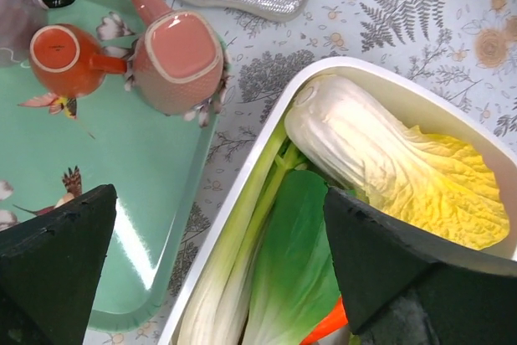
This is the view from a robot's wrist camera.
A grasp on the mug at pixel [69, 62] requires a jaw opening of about 0.067 m.
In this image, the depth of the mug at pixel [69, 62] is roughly 0.288 m.
